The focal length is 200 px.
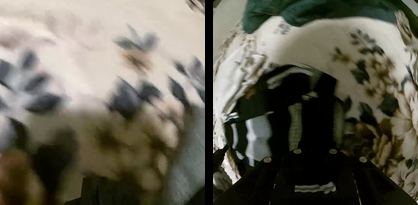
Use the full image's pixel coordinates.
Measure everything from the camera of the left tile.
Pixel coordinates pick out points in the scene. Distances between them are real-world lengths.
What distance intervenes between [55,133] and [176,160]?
106 millimetres

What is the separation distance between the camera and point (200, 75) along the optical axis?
0.222 meters

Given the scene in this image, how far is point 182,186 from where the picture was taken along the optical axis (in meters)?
0.151

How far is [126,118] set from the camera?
0.168 metres

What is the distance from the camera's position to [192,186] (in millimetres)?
151

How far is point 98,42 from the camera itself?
0.632ft

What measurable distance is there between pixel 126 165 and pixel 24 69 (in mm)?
116

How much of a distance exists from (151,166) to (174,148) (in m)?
0.030

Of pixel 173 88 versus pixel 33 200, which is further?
pixel 173 88

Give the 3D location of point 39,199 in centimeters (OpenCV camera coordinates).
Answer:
(-4.5, 6.8, 12.5)

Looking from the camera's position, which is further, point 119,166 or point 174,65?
point 174,65

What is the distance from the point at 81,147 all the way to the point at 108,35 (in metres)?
0.118

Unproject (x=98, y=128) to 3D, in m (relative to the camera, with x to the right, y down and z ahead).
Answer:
(-0.003, 0.021, 0.158)

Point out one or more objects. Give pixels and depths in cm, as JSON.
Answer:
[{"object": "grey cloth", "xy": [197, 156], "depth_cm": 16.0}]

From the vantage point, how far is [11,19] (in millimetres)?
173

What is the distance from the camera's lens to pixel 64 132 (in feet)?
0.487

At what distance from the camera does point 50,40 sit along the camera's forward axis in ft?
0.582
